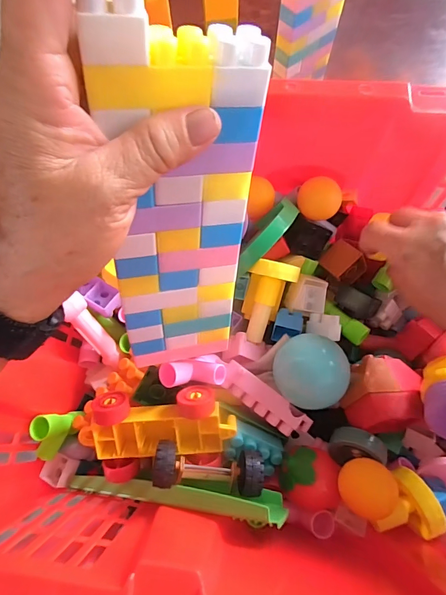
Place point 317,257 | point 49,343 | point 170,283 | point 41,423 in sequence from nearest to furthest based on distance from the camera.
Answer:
point 170,283
point 41,423
point 49,343
point 317,257

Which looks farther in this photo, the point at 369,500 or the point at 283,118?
the point at 283,118

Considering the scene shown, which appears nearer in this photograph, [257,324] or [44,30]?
[44,30]

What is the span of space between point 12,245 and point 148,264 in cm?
7.8

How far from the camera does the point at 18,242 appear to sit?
0.431 feet

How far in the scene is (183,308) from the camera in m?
0.23

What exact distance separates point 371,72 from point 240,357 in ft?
1.43

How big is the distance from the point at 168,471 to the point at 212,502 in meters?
0.04

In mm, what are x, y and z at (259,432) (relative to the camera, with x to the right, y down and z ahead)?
(29, 108, 294)

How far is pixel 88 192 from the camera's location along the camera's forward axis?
5.05 inches

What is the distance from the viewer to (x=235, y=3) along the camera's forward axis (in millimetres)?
336

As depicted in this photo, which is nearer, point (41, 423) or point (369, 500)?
point (369, 500)

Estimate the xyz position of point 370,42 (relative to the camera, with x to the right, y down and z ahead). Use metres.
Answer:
(0.204, -0.354, 0.512)

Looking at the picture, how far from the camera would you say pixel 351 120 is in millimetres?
296

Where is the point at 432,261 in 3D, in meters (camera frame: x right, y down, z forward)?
(0.136, -0.024, 0.243)

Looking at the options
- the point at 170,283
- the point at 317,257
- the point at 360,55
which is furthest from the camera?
the point at 360,55

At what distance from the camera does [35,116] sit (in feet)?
0.38

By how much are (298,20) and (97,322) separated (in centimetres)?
35.4

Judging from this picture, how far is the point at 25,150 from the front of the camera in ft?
0.39

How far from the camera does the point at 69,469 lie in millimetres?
301

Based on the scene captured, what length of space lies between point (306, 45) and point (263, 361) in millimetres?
347

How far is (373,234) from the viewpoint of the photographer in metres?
0.28
